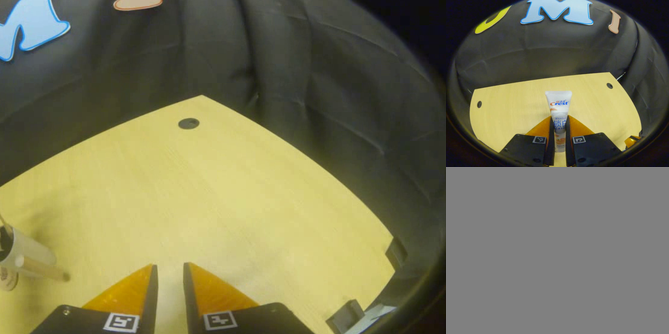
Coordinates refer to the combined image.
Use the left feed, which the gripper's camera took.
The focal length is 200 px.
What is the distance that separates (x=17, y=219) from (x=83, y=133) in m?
0.364

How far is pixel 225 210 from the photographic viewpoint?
0.303 metres

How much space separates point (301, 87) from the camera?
1.744 feet

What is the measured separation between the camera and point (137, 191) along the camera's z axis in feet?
1.079

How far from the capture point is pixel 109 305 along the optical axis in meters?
0.063

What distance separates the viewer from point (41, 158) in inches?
16.20

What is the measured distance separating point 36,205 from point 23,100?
0.347 meters

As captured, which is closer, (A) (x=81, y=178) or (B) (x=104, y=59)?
(A) (x=81, y=178)

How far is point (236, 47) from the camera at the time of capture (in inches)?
23.80

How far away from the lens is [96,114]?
48.2 cm

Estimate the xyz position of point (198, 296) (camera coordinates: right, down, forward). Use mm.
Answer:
(-8, 85, 88)

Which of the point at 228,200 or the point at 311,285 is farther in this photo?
the point at 228,200

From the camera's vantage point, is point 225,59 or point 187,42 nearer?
point 187,42

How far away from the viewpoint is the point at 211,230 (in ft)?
0.905

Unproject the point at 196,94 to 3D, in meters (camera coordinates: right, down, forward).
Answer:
(-0.084, -0.312, 0.681)

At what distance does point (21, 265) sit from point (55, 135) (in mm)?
488

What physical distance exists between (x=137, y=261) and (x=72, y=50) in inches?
23.45

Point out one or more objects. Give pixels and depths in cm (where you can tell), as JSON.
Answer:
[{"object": "cup", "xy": [24, 252], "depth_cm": 13.2}, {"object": "coaster", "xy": [6, 278]}, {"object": "desk", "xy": [205, 199], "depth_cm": 32.0}]
